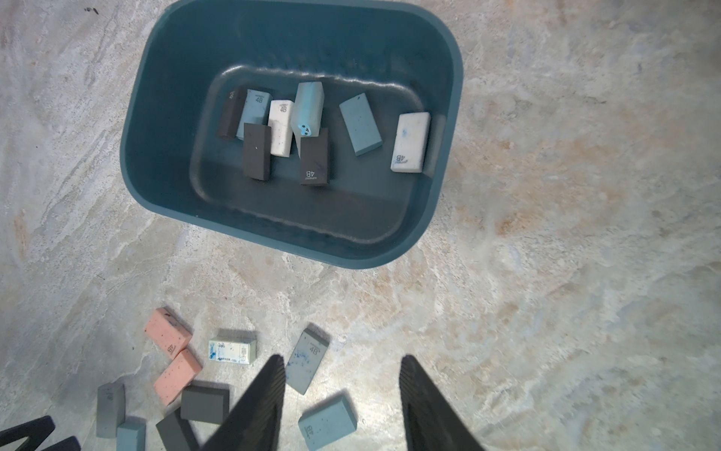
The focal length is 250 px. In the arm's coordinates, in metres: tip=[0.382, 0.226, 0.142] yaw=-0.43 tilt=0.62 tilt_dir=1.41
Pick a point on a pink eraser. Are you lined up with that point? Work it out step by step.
Pink eraser: pixel (166, 332)
Going straight down, the gripper lands at: (373, 309)
Offset right in the picture ~ -0.198 m
Offset up in the picture ~ -0.027 m
Picture right, in the arm's axes = (cos(yaw), sin(yaw)) = (cos(-0.43), sin(-0.43)) = (0.909, -0.417)
Picture up, in the arm's axes = (-sin(yaw), cos(yaw)) = (0.417, 0.909)
Move = offset right * picture right + offset up * picture up = -0.198 * (0.909, -0.417) + (-0.027) * (0.417, 0.909) = (-0.191, 0.058) m
Goal = tip + move = (0.382, 0.226) + (-0.191, 0.058) = (0.191, 0.284) m
Distance to move = sqrt((-0.191)**2 + 0.058**2) = 0.200 m
Lined up (within 0.02 m)? 0.200 >= 0.02, so no
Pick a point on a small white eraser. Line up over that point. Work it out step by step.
Small white eraser: pixel (411, 135)
Going straight down, the gripper lands at: (373, 309)
Offset right in the picture ~ 0.034 m
Offset up in the picture ~ 0.133 m
Picture right, in the arm's axes = (cos(yaw), sin(yaw)) = (cos(-0.43), sin(-0.43)) = (0.909, -0.417)
Picture up, in the arm's axes = (-sin(yaw), cos(yaw)) = (0.417, 0.909)
Move = offset right * picture right + offset up * picture up = 0.034 * (0.909, -0.417) + 0.133 * (0.417, 0.909) = (0.086, 0.107) m
Goal = tip + move = (0.382, 0.226) + (0.086, 0.107) = (0.468, 0.333) m
Distance to move = sqrt(0.086**2 + 0.107**2) = 0.137 m
Lined up before the move (within 0.02 m)? 0.137 >= 0.02, so no
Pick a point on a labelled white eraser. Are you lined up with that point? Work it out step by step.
Labelled white eraser: pixel (236, 351)
Going straight down, the gripper lands at: (373, 309)
Offset right in the picture ~ -0.122 m
Offset up in the picture ~ -0.037 m
Picture right, in the arm's axes = (cos(yaw), sin(yaw)) = (cos(-0.43), sin(-0.43)) = (0.909, -0.417)
Picture up, in the arm's axes = (-sin(yaw), cos(yaw)) = (0.417, 0.909)
Move = offset right * picture right + offset up * picture up = -0.122 * (0.909, -0.417) + (-0.037) * (0.417, 0.909) = (-0.126, 0.017) m
Goal = tip + move = (0.382, 0.226) + (-0.126, 0.017) = (0.256, 0.243) m
Distance to move = sqrt((-0.126)**2 + 0.017**2) = 0.127 m
Lined up (within 0.02 m)? 0.127 >= 0.02, so no
